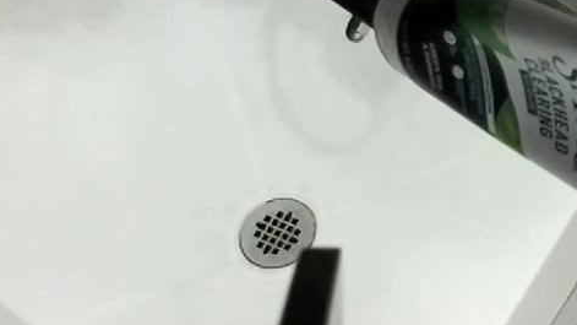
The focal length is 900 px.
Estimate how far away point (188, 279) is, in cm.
129.8
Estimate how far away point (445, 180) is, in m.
1.448
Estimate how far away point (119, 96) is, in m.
1.138
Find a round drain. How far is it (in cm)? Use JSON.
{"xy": [281, 222], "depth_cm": 133.5}
